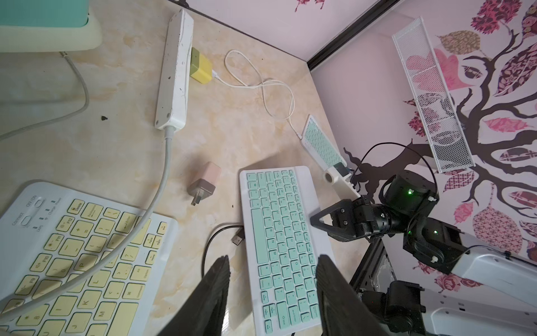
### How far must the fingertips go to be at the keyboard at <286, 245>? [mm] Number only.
245

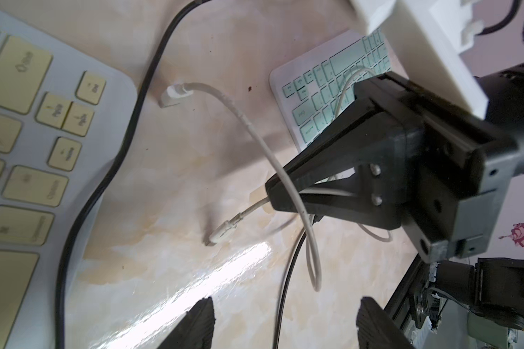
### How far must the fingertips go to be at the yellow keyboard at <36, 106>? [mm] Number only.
140

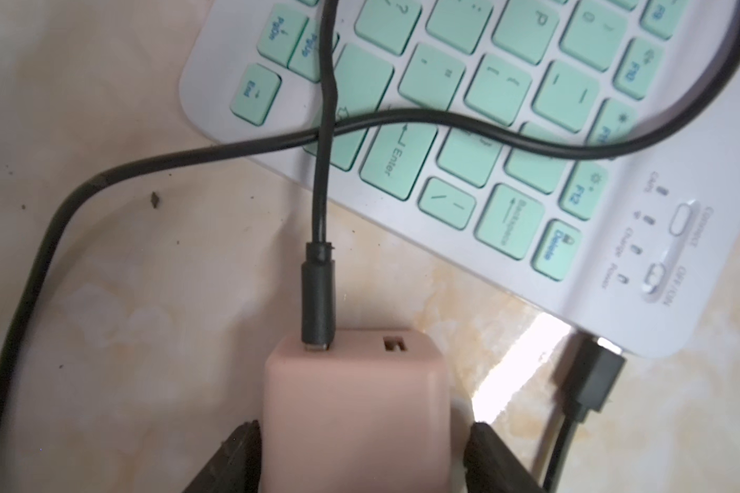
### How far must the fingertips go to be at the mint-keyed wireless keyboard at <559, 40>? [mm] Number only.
116

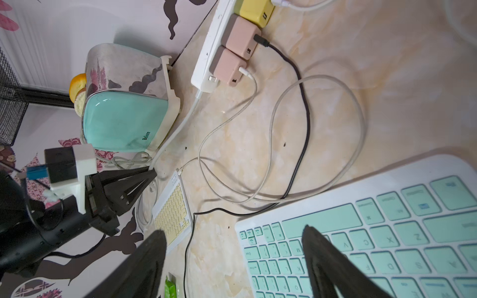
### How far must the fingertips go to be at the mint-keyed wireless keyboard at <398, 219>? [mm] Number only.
140

